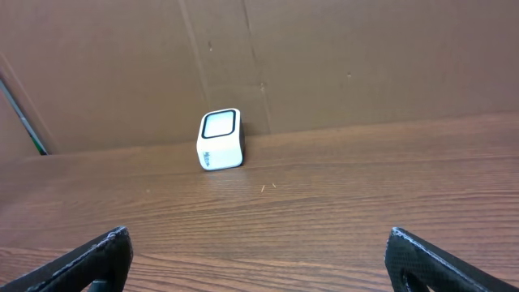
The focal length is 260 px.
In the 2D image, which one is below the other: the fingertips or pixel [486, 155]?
The fingertips.

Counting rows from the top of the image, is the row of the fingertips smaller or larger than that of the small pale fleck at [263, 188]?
Larger.

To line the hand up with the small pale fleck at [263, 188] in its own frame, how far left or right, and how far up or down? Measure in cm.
Right 0.8 centimeters, down 18.6 centimeters.

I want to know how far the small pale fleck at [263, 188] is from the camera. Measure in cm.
45.4 centimeters.

